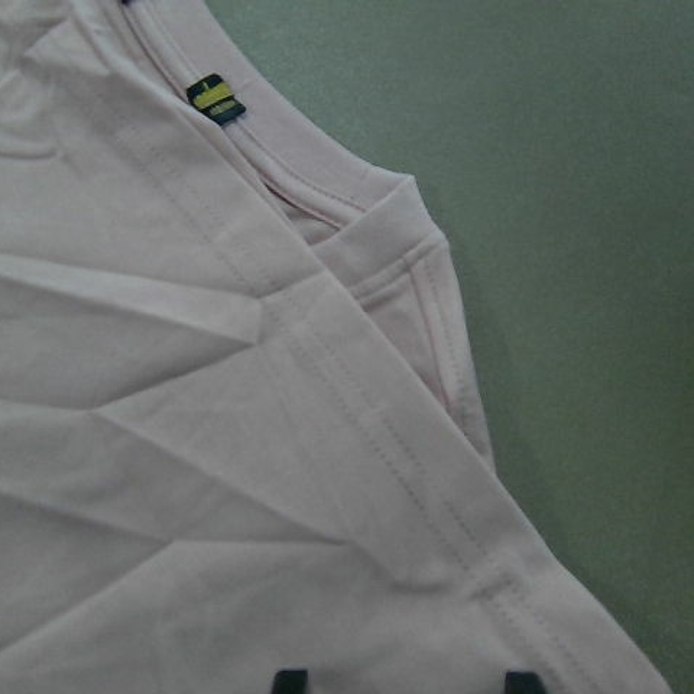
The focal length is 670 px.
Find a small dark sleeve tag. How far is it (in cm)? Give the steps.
Position in the image: (211, 97)
Opposite edges: (200, 111), (229, 89)
Size in pixels = sqrt((229 - 200)**2 + (111 - 89)**2) = 36 px
Physical size ~ 1.1 cm
Depth = focal length * physical size / size in pixels = 670 * 1.1 / 36 = 20.5 cm
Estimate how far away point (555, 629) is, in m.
0.158
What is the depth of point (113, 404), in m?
0.174
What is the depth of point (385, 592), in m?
0.160
